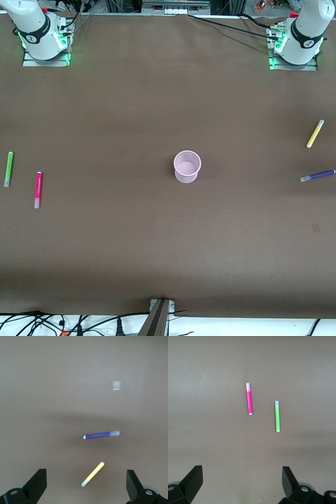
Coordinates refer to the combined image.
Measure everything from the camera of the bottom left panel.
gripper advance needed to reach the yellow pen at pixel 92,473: 35 centimeters
